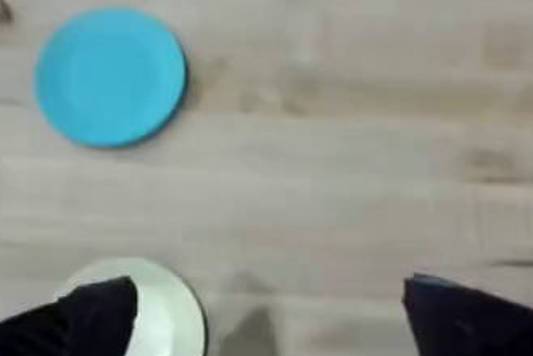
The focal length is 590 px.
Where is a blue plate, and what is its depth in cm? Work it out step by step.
Pixel: (110, 74)
Opposite edges: (36, 78), (185, 78)
Span in the image = 185 − 36 = 149 px
True span ≈ 11.4 cm
Depth = focal length × true span / span in the image = 590 × 11.4 / 149 = 45.1 cm
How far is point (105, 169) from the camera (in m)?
0.44
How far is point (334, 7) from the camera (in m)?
0.46
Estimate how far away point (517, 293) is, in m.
0.41
